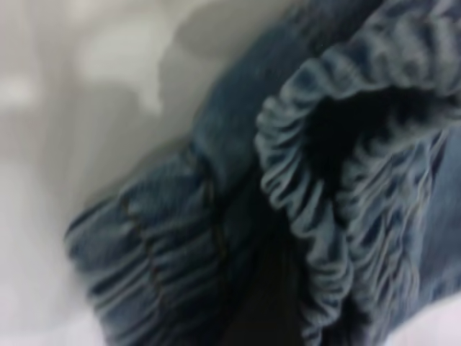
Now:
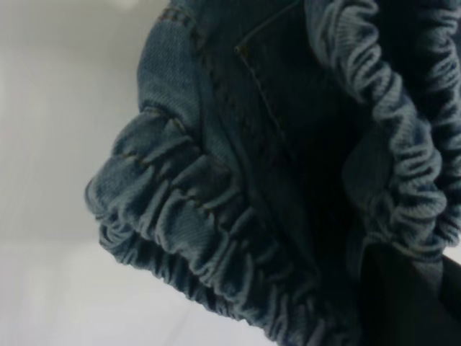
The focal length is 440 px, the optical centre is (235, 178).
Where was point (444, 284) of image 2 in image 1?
on the gripper
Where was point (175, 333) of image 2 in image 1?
out of view
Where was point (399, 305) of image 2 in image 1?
on the gripper
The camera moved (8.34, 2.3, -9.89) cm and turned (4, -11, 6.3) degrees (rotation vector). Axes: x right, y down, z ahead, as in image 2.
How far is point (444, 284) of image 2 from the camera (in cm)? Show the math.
Match in image 1: it moves with the camera, so can't triangulate
Depth ~ 10.2 cm
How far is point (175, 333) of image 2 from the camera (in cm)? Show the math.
Match in image 1: out of view, so can't triangulate
Depth ~ 27.0 cm
